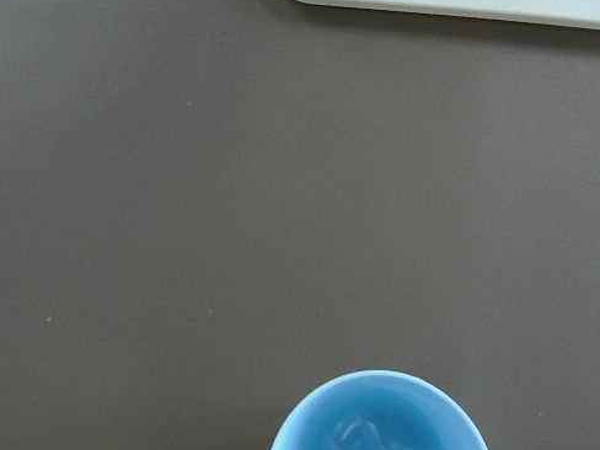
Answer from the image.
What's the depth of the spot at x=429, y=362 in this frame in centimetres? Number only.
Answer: 27.2
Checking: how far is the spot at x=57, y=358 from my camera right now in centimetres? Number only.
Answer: 29.2
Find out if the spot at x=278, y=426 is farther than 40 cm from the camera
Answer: no
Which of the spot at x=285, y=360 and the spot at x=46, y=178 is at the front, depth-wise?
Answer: spot at x=285, y=360
